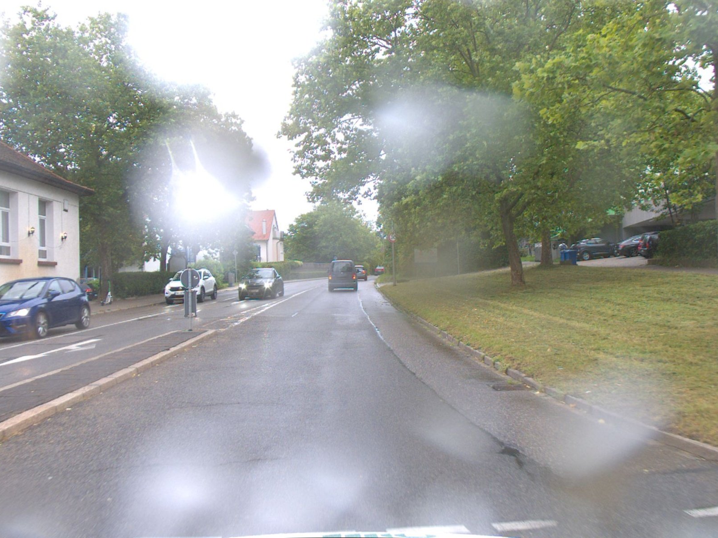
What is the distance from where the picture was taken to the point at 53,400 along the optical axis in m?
7.62

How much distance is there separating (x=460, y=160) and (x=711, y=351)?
42.9 feet

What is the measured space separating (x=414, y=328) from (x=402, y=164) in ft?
44.0

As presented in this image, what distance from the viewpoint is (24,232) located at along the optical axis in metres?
27.0

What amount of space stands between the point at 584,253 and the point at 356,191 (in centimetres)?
3234

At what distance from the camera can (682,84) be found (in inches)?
469

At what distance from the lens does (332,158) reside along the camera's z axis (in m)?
28.8

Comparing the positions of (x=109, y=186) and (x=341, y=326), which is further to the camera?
(x=109, y=186)

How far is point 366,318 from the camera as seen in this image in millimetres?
21214

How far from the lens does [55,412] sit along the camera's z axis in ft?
23.6

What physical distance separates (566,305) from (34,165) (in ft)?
77.1

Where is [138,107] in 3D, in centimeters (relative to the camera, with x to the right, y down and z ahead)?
(-1131, -790, 3695)

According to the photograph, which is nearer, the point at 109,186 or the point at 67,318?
the point at 67,318

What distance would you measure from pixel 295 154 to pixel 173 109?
30.2 feet

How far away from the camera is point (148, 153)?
36.8 m

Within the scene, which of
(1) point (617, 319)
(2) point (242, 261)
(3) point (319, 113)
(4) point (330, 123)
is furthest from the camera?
(2) point (242, 261)

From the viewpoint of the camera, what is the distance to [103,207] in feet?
115

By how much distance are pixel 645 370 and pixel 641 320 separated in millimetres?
5422

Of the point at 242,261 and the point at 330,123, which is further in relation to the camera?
the point at 242,261

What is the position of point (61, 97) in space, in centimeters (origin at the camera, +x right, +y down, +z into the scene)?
(-1442, -792, 3472)

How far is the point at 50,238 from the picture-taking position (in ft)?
97.5

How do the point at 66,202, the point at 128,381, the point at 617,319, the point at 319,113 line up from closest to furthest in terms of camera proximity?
the point at 128,381, the point at 617,319, the point at 319,113, the point at 66,202

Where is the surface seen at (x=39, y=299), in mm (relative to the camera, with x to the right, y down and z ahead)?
(-7939, 722, 17849)
